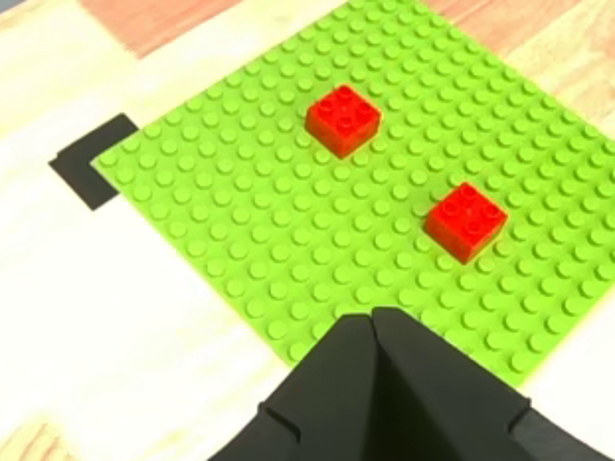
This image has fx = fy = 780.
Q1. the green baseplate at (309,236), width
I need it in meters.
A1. 0.252 m

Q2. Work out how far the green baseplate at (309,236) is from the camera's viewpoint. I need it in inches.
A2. 16.9 in

